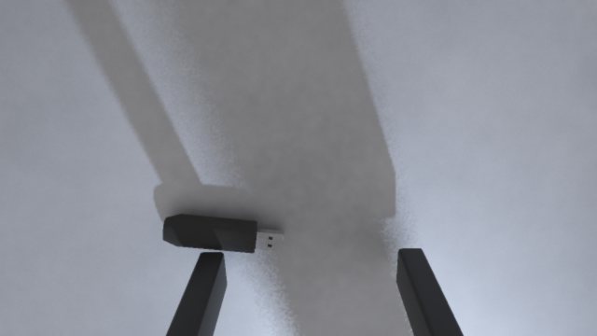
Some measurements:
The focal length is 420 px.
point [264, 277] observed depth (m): 0.20
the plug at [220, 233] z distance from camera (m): 0.18
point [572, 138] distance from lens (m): 0.19
